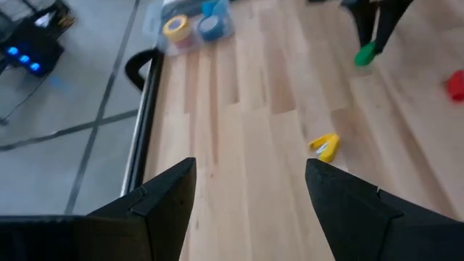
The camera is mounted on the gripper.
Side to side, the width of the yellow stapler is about 3.5 centimeters.
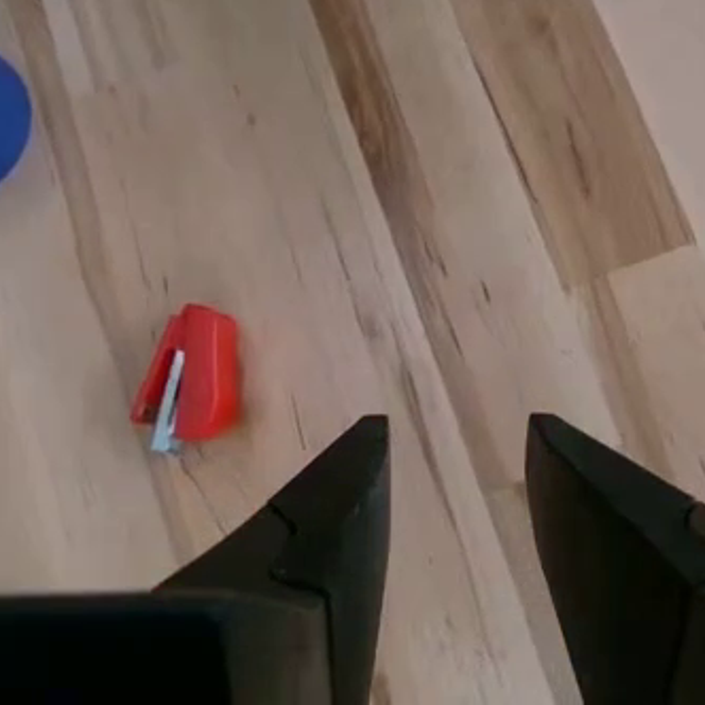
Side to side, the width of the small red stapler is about 2.6 centimeters.
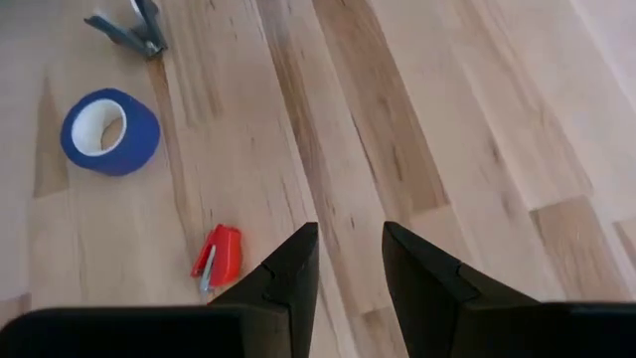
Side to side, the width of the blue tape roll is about 6.7 centimeters.
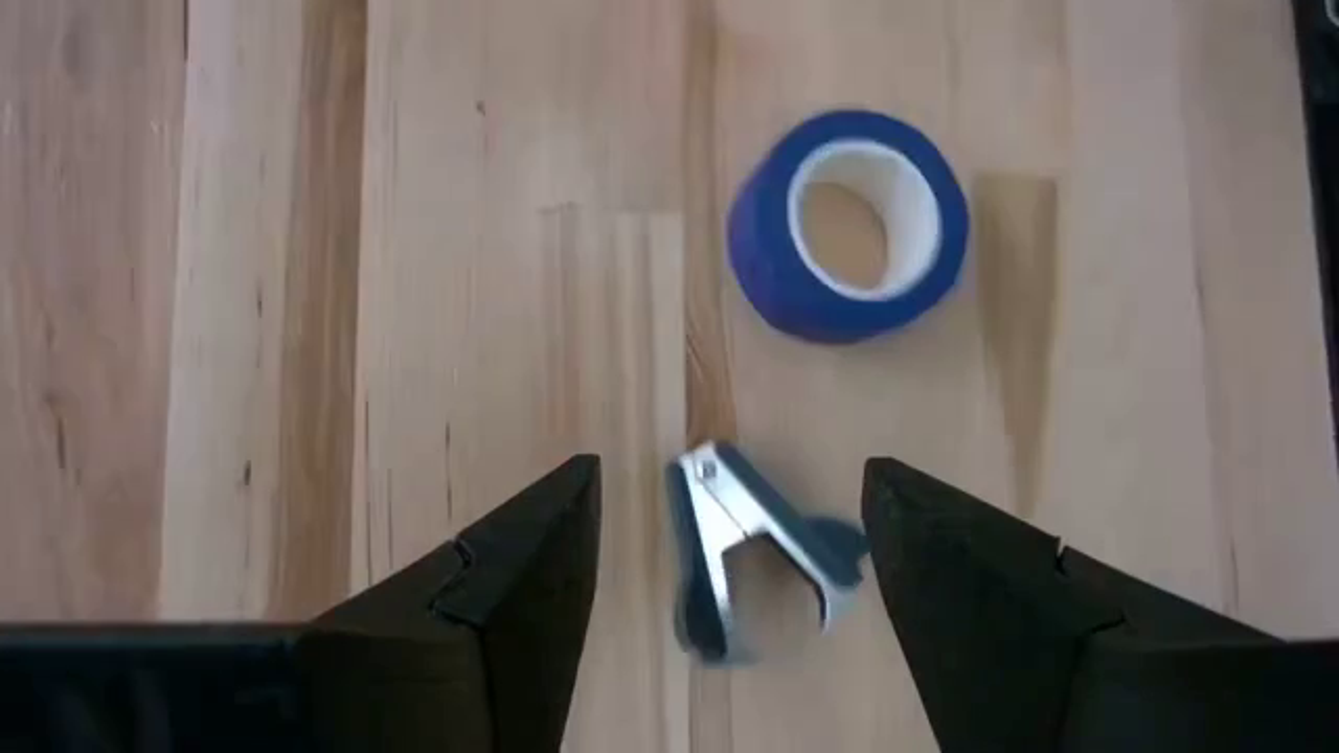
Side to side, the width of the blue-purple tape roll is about 6.5 centimeters.
